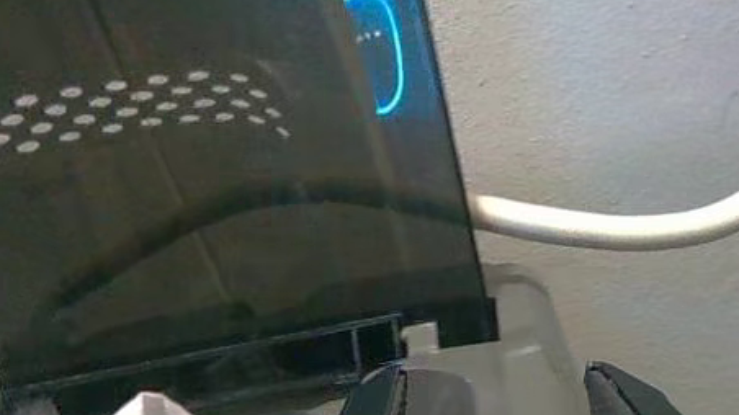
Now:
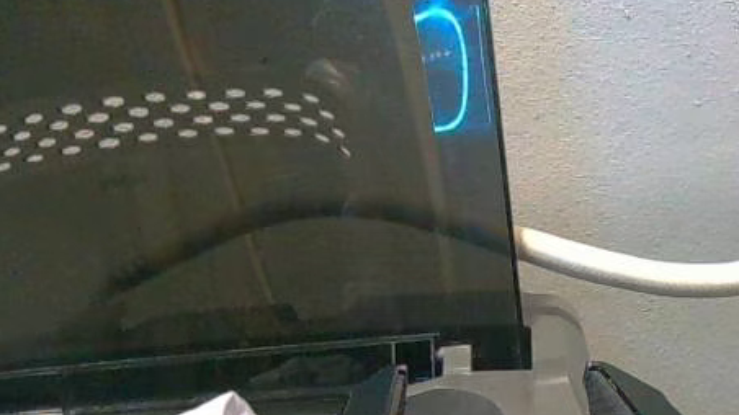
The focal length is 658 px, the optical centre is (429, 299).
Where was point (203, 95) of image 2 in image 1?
[124, 85]
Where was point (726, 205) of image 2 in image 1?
[683, 156]
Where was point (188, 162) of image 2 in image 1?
[117, 160]
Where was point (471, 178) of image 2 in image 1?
[418, 148]
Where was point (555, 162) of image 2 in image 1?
[506, 128]
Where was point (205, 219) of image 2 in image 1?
[142, 219]
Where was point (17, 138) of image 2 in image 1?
out of view
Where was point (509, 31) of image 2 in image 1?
out of view
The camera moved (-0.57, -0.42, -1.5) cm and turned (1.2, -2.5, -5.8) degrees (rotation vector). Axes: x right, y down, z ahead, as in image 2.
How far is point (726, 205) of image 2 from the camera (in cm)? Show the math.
Match in image 1: (683, 156)
Lens distortion: small
Without the rotation = (683, 156) rotated by (-1.2, 2.5, 5.8) degrees = (728, 196)
Parallax in y = 196 - 205 = -9 px, too small to triangulate
Depth by eye ≈ 49.9 cm
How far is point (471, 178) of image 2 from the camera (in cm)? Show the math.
Match in image 1: (418, 148)
Lens distortion: small
Without the rotation = (418, 148) rotated by (-1.2, 2.5, 5.8) degrees = (461, 163)
Parallax in y = 163 - 178 = -15 px
Pixels from centre = 163 - 299 = -136 px
Depth = (focal length * move down - pixels from centre * move ahead) / parallax = (658 * (-0.42) - (-136) * (-1.5)) / (-15) = (-276.36 - 204) / (-15) = -480.36 / (-15) = 32.0 cm
